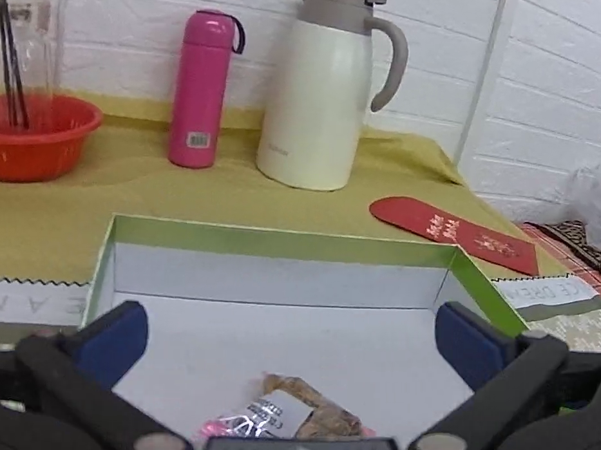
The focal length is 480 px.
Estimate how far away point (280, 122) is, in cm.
61.1
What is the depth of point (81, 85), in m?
0.59
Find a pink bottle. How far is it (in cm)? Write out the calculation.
Position in the image: (210, 42)
Edges: (193, 167), (219, 12)
Apparent size = √((219 − 193)² + (167 − 12)²) = 157 px
True size ≈ 19.9 cm
Distance from the camera = focal length × true size / apparent size = 480 × 19.9 / 157 = 60.8 cm
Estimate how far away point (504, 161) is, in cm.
87.5
